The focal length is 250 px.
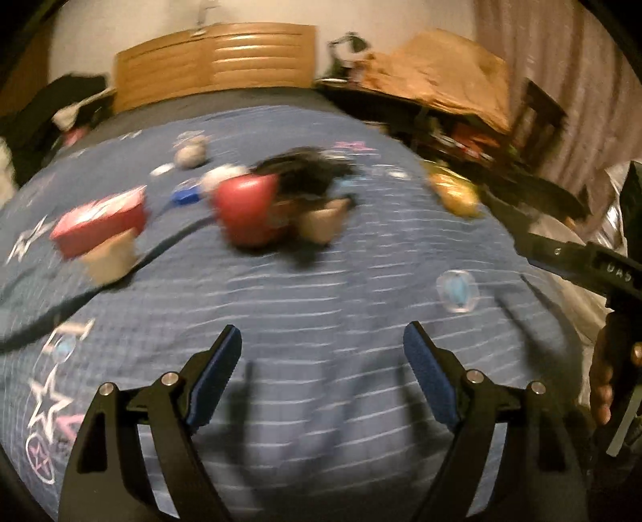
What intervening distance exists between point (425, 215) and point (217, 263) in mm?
233

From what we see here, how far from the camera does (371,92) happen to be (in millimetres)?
988

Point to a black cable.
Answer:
(74, 305)

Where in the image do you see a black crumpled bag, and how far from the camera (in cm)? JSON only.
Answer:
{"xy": [309, 175], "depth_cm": 18.2}

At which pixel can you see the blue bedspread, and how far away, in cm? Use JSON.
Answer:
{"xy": [321, 289], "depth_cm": 18.9}

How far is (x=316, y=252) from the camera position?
8.65 inches

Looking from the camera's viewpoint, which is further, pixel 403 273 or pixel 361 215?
pixel 361 215

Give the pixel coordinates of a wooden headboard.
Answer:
[217,60]

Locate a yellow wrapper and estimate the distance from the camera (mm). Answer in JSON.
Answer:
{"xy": [454, 193], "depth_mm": 284}

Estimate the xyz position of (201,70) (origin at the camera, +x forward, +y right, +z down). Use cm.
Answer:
(110.6, -82.0, -130.5)

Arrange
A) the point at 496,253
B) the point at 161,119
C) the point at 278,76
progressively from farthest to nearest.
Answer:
the point at 278,76, the point at 161,119, the point at 496,253

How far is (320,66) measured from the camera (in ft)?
4.447

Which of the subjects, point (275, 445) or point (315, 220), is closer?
point (275, 445)

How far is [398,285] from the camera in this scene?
0.192 meters

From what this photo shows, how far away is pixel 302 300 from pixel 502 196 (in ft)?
3.826

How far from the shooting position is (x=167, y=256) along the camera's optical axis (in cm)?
20.0

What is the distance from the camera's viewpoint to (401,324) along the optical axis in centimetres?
15.6

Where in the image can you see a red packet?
(101,221)

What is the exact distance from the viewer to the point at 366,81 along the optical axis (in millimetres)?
1239

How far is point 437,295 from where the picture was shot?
0.171 metres

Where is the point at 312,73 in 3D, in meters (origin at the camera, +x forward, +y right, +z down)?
(1.340, -0.074, -1.342)

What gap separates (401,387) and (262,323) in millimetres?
101

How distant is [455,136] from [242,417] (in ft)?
5.178
